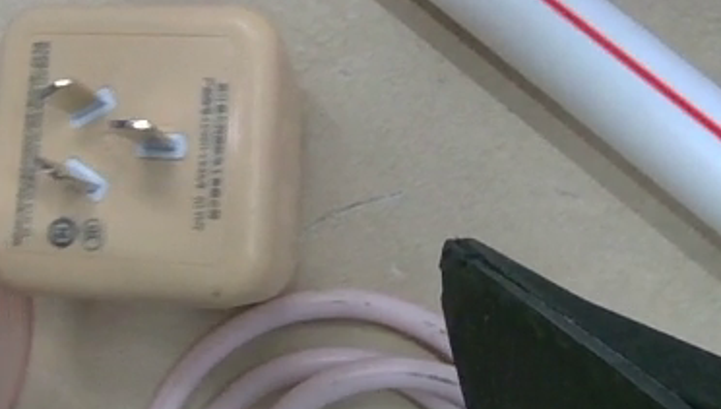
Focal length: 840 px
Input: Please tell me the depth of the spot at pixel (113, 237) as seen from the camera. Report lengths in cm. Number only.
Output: 14.9
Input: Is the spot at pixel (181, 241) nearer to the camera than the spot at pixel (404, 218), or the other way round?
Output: spot at pixel (181, 241)
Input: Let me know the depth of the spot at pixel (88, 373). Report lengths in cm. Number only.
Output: 20.4
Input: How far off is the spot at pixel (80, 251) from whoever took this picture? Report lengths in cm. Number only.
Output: 14.9
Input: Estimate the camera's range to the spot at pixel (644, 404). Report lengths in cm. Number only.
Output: 8.8
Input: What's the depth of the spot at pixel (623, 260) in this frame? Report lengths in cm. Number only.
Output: 21.4
